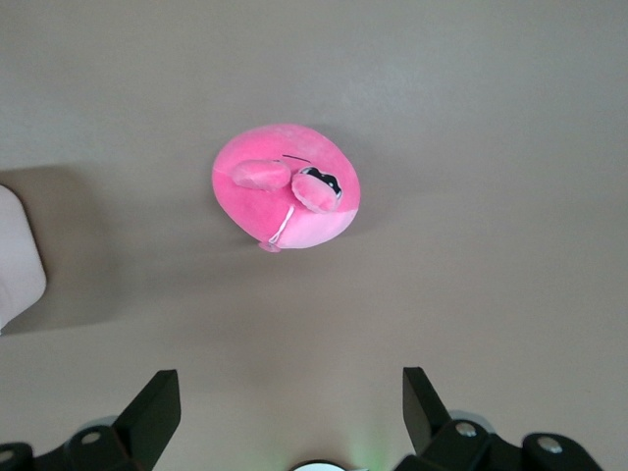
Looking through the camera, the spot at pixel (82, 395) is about 651 mm away.
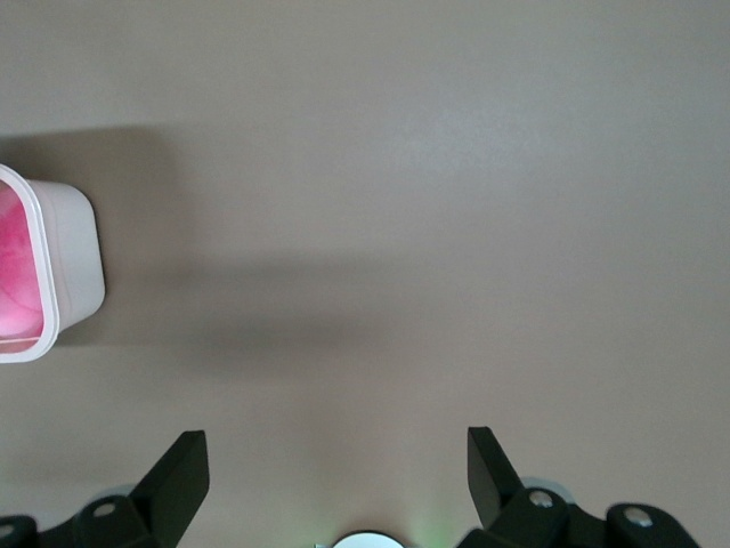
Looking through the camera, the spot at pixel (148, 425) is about 694 mm away.
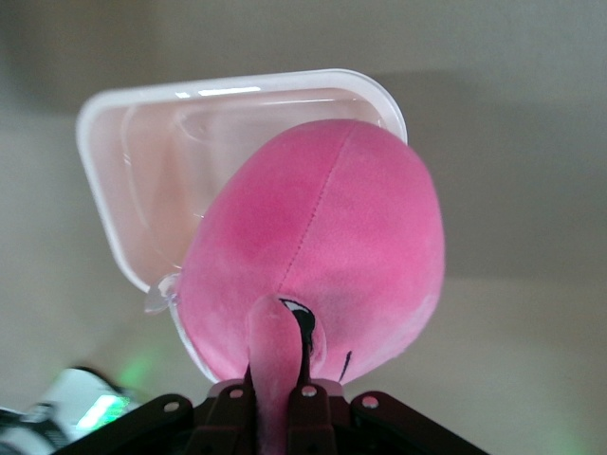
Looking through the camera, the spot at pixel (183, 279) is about 175 mm away.
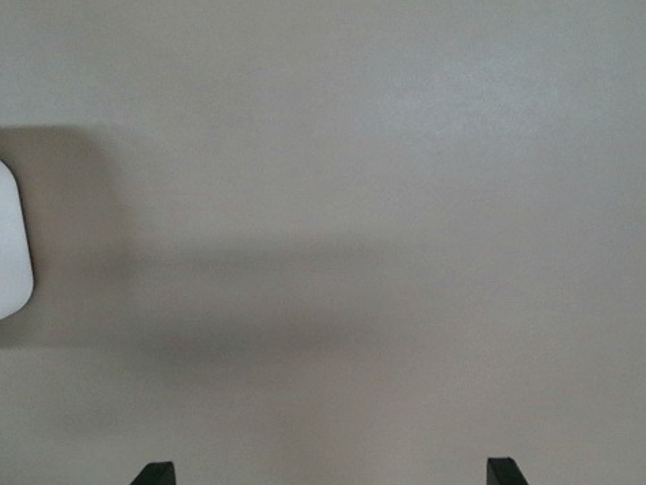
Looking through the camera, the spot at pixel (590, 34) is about 543 mm away.
